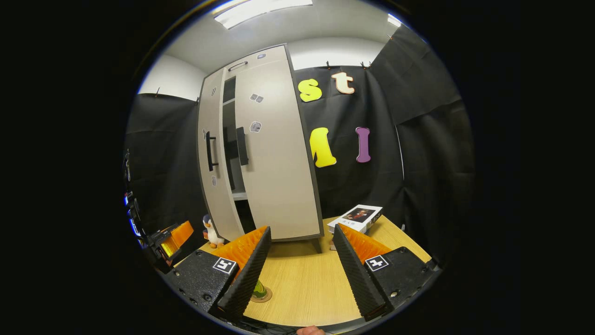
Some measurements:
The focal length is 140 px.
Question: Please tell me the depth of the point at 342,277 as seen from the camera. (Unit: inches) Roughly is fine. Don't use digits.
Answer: thirteen inches

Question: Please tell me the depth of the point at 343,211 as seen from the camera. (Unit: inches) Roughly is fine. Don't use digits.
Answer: forty-one inches

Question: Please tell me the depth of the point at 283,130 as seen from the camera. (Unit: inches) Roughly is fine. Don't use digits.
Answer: seventeen inches

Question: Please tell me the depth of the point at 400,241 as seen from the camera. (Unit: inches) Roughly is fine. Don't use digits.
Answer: fifteen inches

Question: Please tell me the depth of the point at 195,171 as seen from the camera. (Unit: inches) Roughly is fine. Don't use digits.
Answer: thirty-two inches

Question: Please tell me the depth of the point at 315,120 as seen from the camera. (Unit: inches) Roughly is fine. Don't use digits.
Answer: thirty-seven inches

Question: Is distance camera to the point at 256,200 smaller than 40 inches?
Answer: yep

